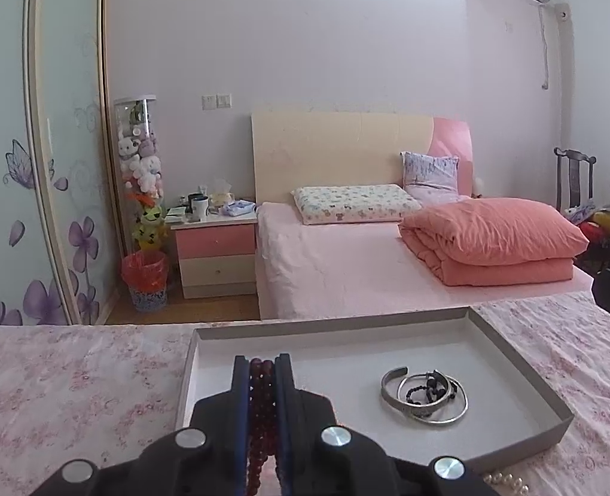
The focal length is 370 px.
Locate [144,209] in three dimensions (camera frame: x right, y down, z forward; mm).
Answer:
(-919, -237, 1976)

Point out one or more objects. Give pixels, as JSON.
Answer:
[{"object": "garnet bead strand", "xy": [260, 425]}]

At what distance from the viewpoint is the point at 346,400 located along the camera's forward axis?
1.033ft

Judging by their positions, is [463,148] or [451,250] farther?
[463,148]

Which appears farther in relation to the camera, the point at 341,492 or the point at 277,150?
the point at 277,150

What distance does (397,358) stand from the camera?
1.224 ft

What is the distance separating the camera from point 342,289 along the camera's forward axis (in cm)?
121.4

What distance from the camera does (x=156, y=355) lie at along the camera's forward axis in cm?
37.2

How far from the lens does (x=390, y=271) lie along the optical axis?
135.1cm

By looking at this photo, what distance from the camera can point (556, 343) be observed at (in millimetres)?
388

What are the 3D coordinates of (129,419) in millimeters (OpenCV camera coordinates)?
(-154, 152, 274)

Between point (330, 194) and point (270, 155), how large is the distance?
17.23 inches

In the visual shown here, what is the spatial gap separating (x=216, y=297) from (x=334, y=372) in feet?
5.838

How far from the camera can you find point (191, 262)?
1.958 meters

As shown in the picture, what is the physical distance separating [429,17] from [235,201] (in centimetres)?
185.9

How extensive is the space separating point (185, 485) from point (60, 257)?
63.30 inches

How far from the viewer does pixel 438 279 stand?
1.297m

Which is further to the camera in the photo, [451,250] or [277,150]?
[277,150]
